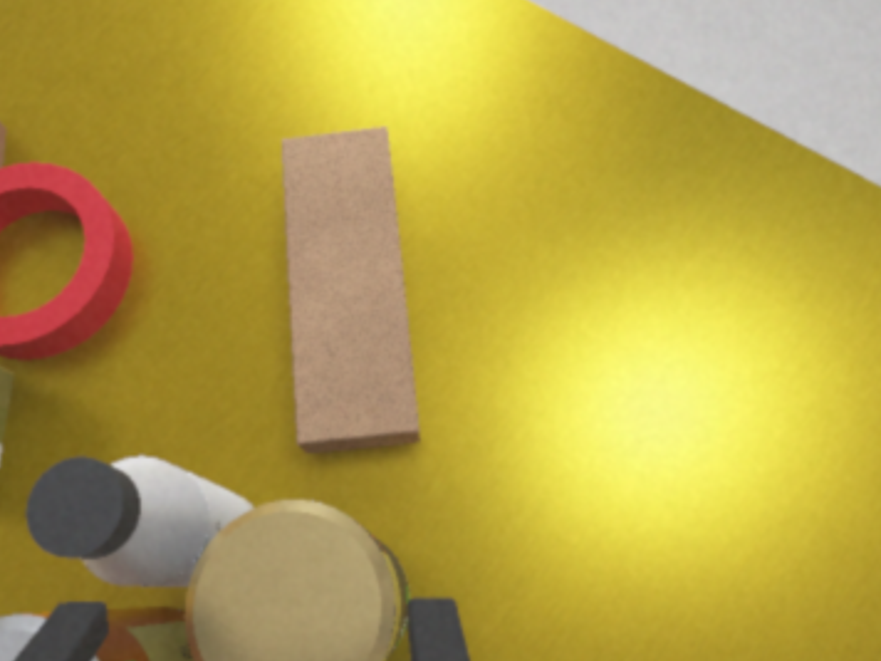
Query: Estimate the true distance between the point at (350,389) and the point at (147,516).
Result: 5.0 in.
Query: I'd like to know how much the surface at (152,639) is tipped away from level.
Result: 90°.
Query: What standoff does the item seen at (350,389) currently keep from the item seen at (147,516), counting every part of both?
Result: 1.5 in.
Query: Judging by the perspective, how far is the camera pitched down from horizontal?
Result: 69°.
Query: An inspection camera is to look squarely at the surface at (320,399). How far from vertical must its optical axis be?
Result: 0°.
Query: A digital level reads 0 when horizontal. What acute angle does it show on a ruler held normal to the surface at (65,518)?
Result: 90°.
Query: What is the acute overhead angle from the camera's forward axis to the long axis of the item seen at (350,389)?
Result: 6°.
